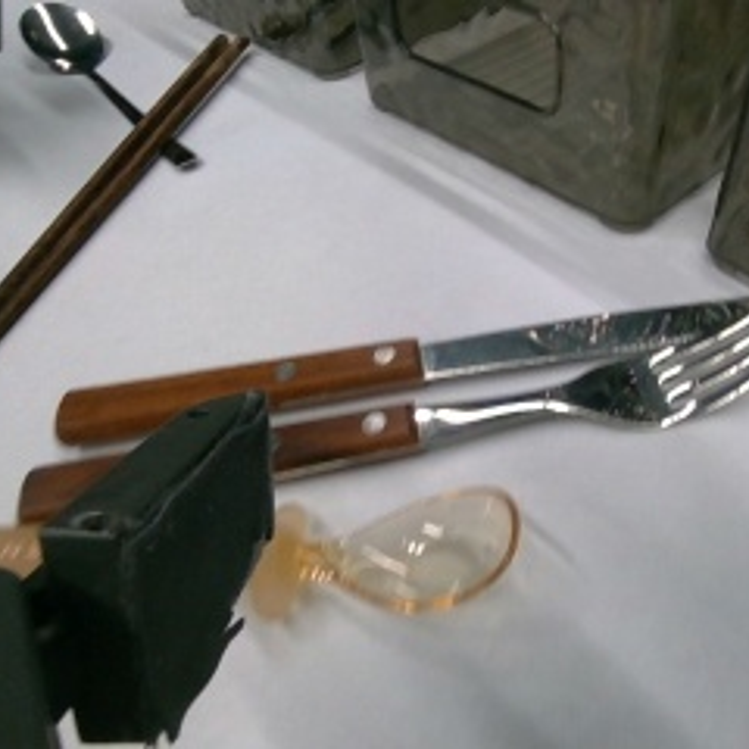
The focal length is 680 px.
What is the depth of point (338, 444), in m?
0.17
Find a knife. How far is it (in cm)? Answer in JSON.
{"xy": [113, 413], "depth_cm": 17.5}
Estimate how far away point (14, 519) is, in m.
0.17
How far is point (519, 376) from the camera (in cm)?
18.8
